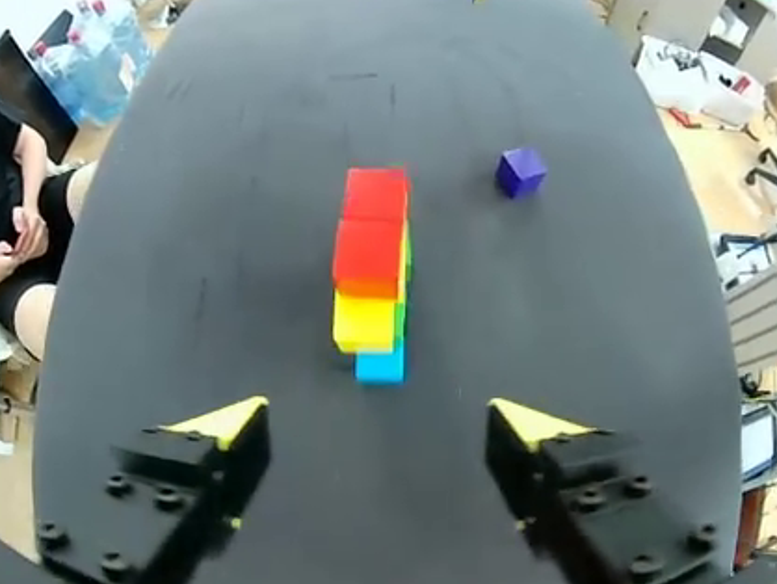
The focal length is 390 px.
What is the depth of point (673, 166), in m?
0.345
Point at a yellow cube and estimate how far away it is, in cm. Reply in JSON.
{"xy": [365, 320], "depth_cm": 20.0}
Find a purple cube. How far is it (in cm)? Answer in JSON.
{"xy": [521, 168], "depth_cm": 30.6}
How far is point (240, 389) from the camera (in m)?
0.270
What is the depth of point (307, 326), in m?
0.290
